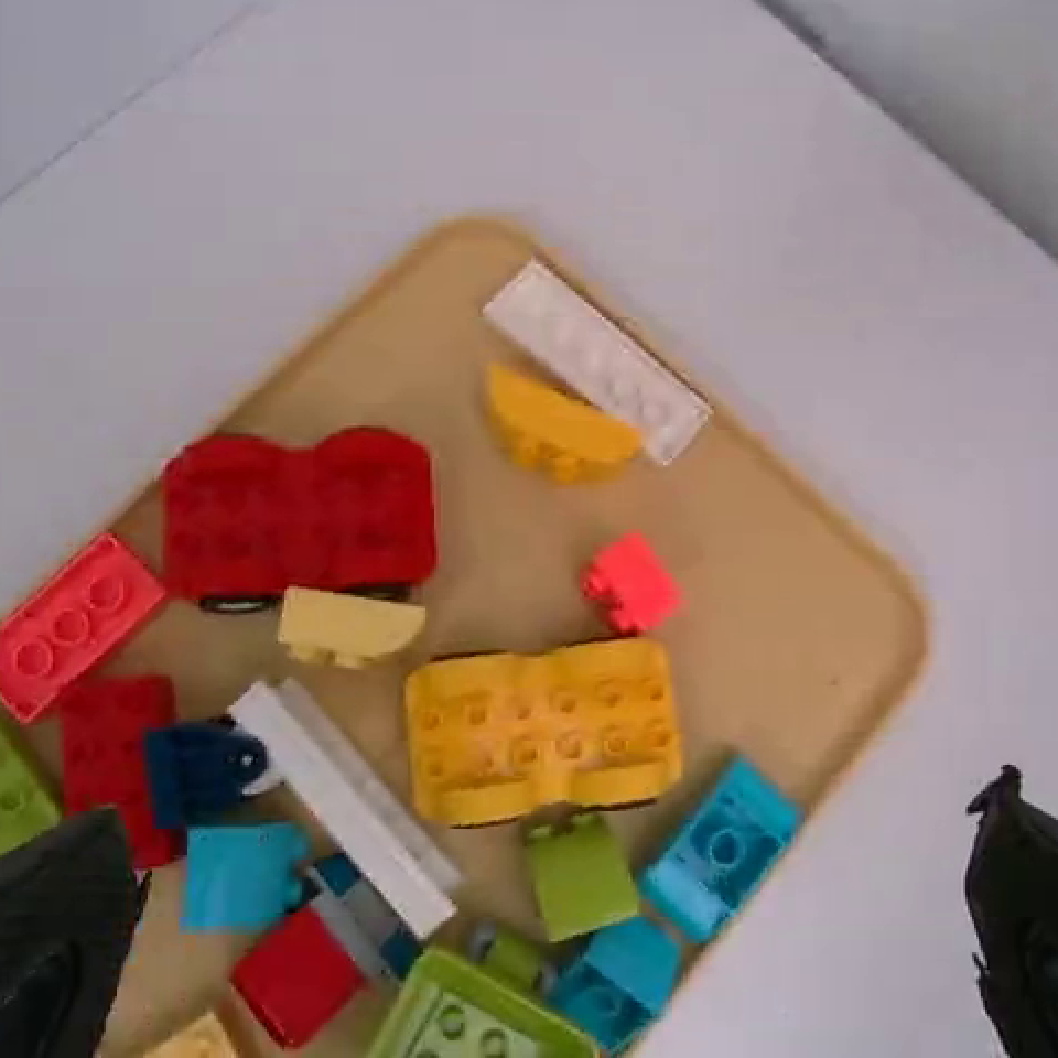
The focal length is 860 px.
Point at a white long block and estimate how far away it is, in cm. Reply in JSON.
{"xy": [598, 360], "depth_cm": 34.8}
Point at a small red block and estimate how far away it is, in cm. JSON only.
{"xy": [635, 583], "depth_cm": 31.3}
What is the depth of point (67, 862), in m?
0.082
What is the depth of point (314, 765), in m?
0.279
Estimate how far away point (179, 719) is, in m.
0.314
